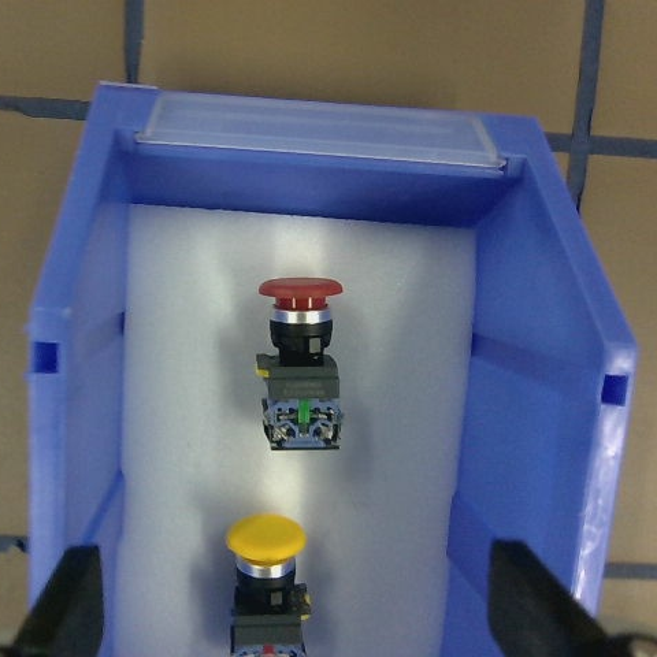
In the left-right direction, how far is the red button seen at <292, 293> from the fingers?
Right by 0.8cm
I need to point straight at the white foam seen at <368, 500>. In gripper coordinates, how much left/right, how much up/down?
Right by 5.1cm, then down by 4.9cm
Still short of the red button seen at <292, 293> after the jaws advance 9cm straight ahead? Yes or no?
Yes
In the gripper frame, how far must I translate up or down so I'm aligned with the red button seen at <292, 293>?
Up by 6.0cm
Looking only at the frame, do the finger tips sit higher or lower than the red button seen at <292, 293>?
Lower
